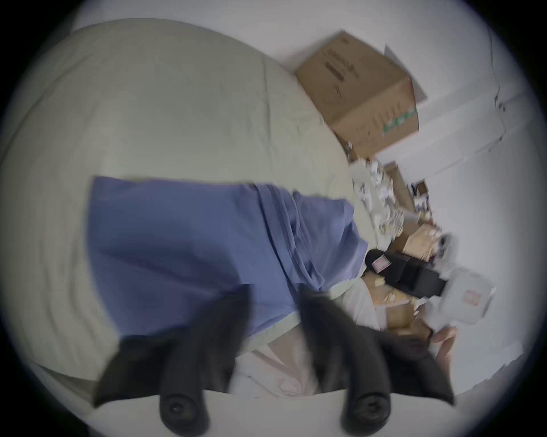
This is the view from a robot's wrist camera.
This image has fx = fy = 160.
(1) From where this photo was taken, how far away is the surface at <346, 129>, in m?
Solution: Estimated at 0.683 m.
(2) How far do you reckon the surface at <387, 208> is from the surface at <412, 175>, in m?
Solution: ~2.215 m
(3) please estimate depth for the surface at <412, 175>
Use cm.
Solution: Around 194.3 cm.
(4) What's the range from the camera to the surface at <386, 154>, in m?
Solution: Roughly 1.968 m from the viewpoint.
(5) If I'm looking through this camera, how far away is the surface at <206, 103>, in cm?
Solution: Depth: 21.4 cm.
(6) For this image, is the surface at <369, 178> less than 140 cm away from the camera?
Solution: Yes
